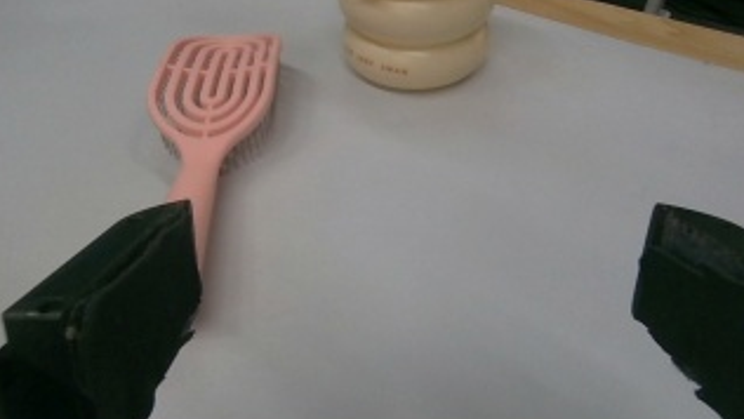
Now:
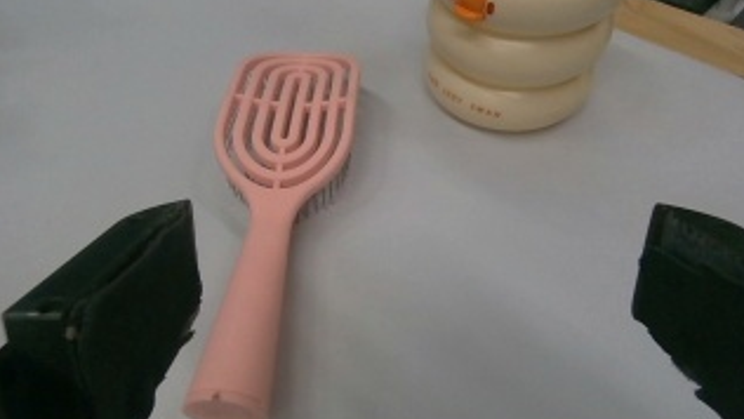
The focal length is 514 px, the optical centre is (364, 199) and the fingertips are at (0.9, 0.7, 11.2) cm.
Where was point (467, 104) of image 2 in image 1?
[378, 66]
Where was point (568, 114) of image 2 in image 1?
[469, 71]
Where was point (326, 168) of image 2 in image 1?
[249, 117]
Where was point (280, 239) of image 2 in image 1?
[207, 178]
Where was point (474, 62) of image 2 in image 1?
[379, 25]
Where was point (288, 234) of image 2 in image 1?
[215, 174]
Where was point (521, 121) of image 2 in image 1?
[426, 77]
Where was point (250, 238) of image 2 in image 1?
[179, 180]
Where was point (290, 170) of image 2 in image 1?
[217, 122]
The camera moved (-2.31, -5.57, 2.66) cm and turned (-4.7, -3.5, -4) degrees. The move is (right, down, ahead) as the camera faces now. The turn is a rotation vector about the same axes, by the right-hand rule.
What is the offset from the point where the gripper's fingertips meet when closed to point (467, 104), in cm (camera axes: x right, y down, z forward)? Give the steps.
Same point in image 1: (378, 66)
Lens distortion: small
With the camera's turn undone = (378, 66) rotated by (4.7, 3.5, 4) degrees = (421, 22)
Shift in y = 22 - 104 = -82 px
Pixels from centre = 22 - 199 = -177 px
Depth = (focal length · move down - pixels from centre · move ahead) / shift = (514 · (-5.57) - (-177) · 2.66) / (-82) = (-2862.98 - (-470.82)) / (-82) = -2392.16 / (-82) = 29.2 cm
Right of the camera = (x - centre x) · depth / focal length = (467 - 364) · 29.2 / 514 = 5.9 cm
Down from the camera = (y - centre y) · depth / focal length = (104 - 199) · 29.2 / 514 = -5.4 cm
From the fingertips = (right, down, depth) - fingertips = (5.9, -5.4, 29.2) - (0.9, 0.7, 11.2) = (5.0, -6.1, 18.0) cm
Between the fingers? no
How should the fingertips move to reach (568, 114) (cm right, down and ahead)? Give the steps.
Same point in image 1: (469, 71)
Lens distortion: small
With the camera's turn undone = (469, 71) rotated by (4.7, 3.5, 4) degrees = (516, 32)
Shift in y = 32 - 114 = -82 px
Pixels from centre = 32 - 199 = -167 px
Depth = (focal length · move down - pixels from centre · move ahead) / shift = (514 · (-5.57) - (-167) · 2.66) / (-82) = (-2862.98 - (-444.22)) / (-82) = -2418.76 / (-82) = 29.5 cm
Right of the camera = (x - centre x) · depth / focal length = (568 - 364) · 29.5 / 514 = 11.7 cm
Down from the camera = (y - centre y) · depth / focal length = (114 - 199) · 29.5 / 514 = -4.9 cm
From the fingertips = (right, down, depth) - fingertips = (11.7, -4.9, 29.5) - (0.9, 0.7, 11.2) = (10.8, -5.6, 18.3) cm
Between the fingers? no
